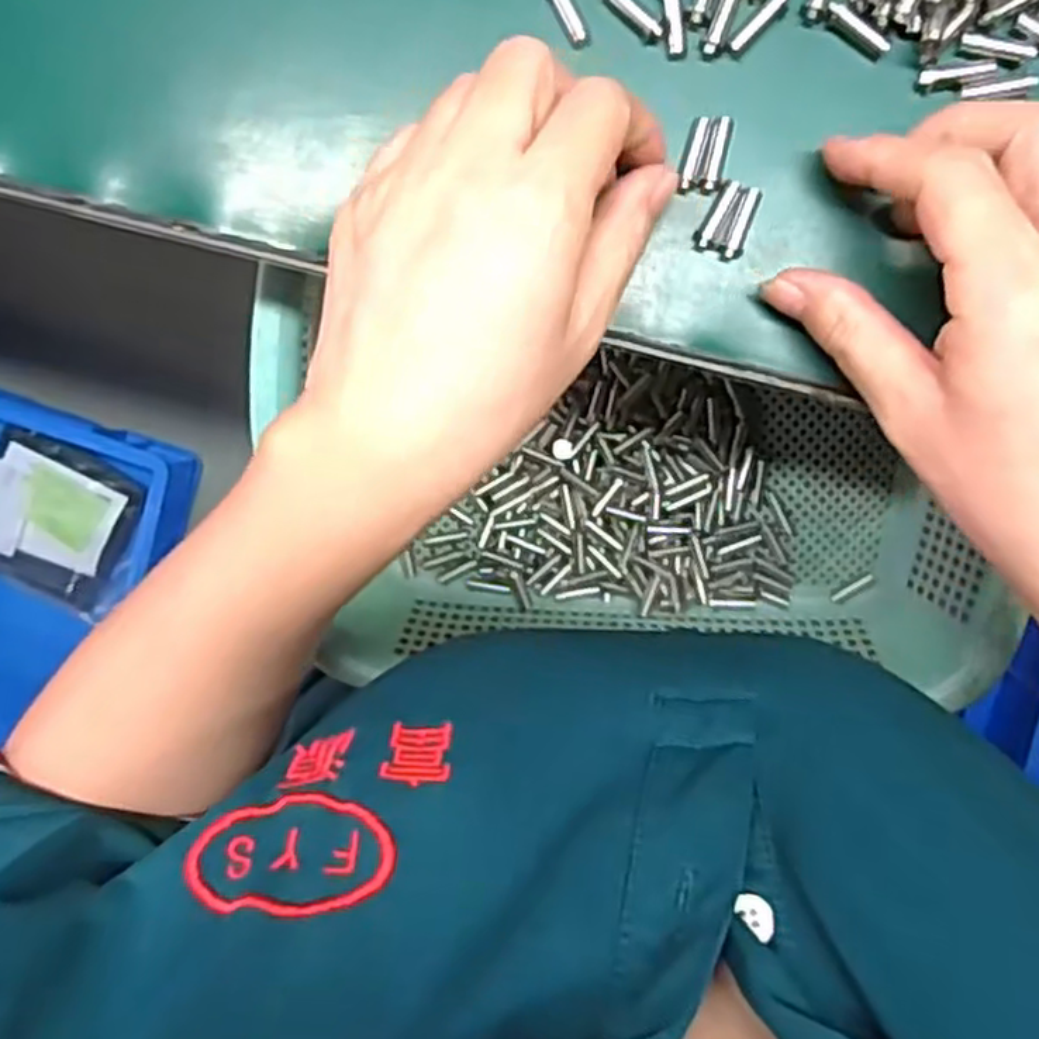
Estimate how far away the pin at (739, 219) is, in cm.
28.2
